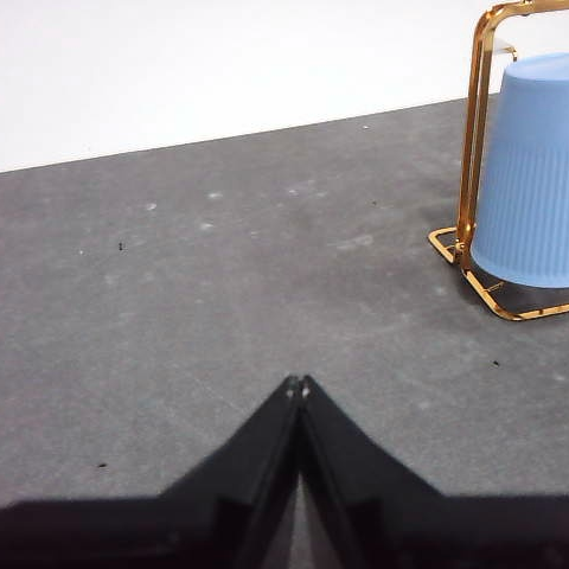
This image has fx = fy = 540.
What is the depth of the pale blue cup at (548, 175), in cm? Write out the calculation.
Physical size ≈ 12.0 cm
Endpoints: (545, 287), (553, 54)
Size in the image = √((553 − 545)² + (287 − 54)²) = 233 px
Distance from the camera = focal length × physical size / size in the image = 540 × 12.0 / 233 = 27.8 cm
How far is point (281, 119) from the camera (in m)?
0.724
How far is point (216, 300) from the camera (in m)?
0.385
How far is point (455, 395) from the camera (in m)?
0.290
